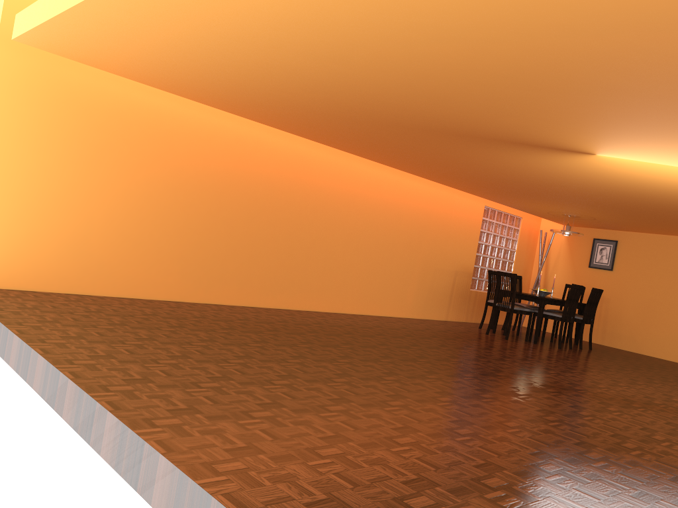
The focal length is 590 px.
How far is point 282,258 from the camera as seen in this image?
6127 millimetres

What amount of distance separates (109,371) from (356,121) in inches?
106

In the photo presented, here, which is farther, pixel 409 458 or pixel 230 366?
pixel 230 366

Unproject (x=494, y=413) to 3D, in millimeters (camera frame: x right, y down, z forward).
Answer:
(831, 852, 3141)

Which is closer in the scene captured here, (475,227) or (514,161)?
(514,161)

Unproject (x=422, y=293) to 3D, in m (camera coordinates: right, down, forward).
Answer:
(1.11, 0.52, 7.77)

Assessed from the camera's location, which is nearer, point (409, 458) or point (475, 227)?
point (409, 458)

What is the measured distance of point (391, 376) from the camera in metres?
3.66

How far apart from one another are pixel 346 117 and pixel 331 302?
2754mm

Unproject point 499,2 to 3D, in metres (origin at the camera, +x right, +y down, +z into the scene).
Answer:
(0.59, -0.92, 2.15)

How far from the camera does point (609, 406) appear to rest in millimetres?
3905

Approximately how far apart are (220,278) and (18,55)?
2480 millimetres

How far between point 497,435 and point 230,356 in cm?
156

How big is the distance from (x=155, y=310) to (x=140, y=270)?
2.04 feet

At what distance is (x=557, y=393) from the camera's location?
404 centimetres

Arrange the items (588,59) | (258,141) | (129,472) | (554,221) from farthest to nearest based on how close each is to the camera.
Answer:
(554,221), (258,141), (588,59), (129,472)

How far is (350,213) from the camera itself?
6710 mm

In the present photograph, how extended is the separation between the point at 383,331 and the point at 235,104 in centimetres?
261

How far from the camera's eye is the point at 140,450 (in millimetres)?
1916

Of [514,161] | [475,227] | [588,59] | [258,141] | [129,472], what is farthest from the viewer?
[475,227]

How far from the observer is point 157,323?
4083 millimetres

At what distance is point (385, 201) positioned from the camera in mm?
7078

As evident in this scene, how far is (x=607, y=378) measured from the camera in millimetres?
5258
